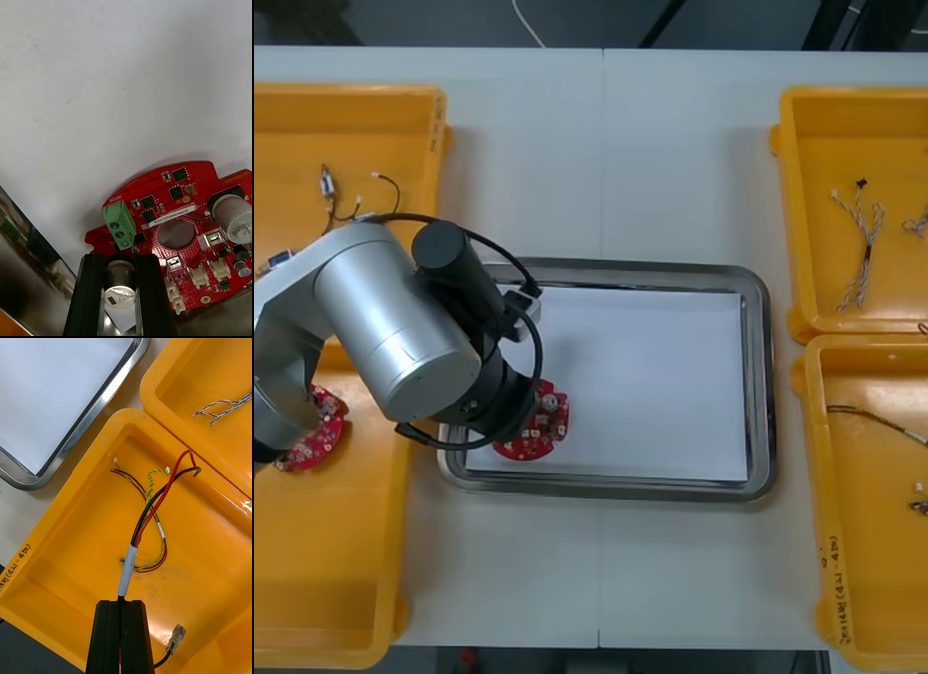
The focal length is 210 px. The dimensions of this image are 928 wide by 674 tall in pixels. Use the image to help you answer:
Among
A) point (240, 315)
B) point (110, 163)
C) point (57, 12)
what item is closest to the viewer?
point (57, 12)

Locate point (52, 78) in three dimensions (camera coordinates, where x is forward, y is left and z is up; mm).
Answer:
(80, 27, 33)

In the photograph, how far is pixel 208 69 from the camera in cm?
8.7

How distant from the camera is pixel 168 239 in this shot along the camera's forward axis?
10.9 centimetres

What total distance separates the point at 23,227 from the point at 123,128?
0.066m

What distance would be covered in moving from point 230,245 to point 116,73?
0.339 feet

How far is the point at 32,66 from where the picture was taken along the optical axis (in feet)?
0.254

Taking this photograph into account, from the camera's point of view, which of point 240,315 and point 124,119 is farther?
point 240,315

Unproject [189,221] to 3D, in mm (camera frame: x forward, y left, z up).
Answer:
(106, -35, -30)

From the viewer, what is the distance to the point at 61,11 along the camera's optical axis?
0.073m

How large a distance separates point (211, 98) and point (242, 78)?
0.016 meters

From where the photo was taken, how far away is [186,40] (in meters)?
0.082

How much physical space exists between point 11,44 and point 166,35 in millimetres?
59

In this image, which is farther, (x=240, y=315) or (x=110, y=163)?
(x=240, y=315)

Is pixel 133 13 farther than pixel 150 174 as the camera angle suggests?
No

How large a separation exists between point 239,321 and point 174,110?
0.131 m

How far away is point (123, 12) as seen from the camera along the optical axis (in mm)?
76

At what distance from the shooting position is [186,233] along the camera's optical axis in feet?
0.359

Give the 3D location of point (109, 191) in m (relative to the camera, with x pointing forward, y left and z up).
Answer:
(0.101, 0.006, -0.014)

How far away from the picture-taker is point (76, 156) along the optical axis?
0.303 feet

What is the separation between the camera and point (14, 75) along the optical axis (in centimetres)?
7.8

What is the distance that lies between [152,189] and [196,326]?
0.099m

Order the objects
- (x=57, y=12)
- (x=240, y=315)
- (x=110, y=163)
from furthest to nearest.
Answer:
1. (x=240, y=315)
2. (x=110, y=163)
3. (x=57, y=12)
